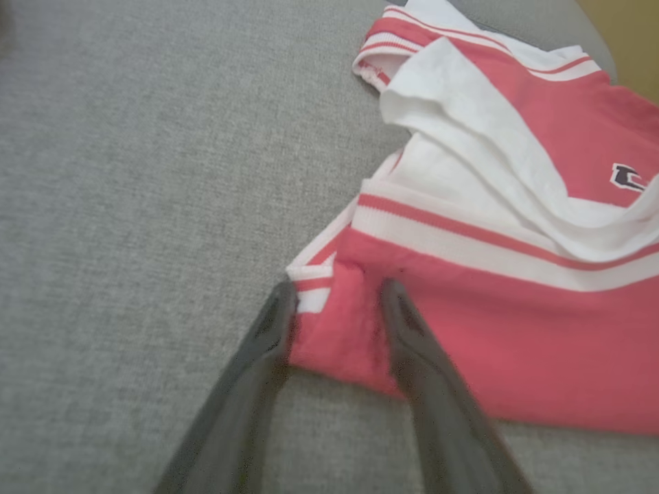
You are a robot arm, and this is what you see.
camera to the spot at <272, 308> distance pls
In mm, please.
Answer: 90
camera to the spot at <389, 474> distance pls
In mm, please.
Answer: 84
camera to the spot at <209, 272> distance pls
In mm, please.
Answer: 97
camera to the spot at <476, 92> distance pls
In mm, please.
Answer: 123
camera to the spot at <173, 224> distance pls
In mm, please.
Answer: 101
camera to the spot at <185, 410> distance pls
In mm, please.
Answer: 79
